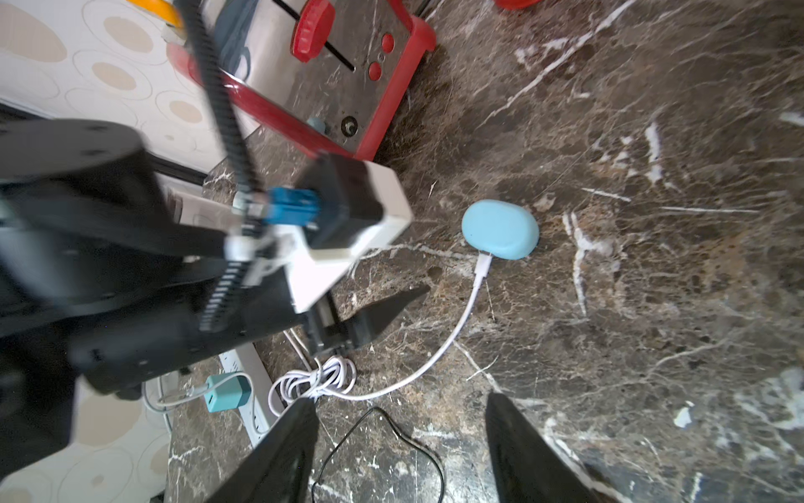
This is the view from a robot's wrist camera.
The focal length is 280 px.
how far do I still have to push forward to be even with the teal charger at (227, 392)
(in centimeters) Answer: 18.5 cm
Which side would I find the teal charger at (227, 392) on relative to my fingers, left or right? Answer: Left
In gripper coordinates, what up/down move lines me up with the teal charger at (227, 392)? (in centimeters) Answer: Down: 23.1 cm
